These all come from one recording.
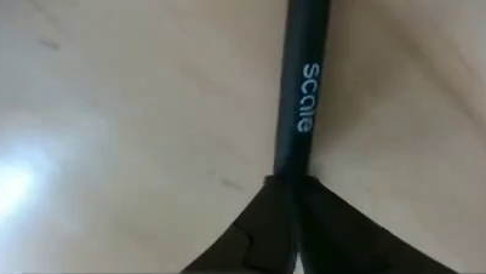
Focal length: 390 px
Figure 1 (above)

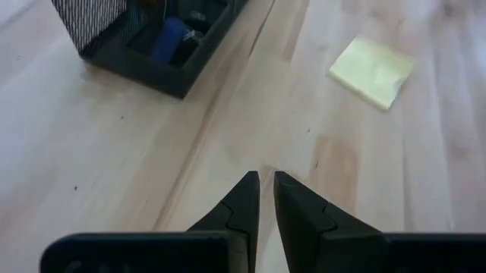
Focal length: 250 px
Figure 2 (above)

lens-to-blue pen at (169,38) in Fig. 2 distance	217mm
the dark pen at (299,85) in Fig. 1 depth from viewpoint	96mm
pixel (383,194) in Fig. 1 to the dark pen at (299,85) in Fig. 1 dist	46mm
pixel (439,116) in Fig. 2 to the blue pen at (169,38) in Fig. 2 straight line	300mm
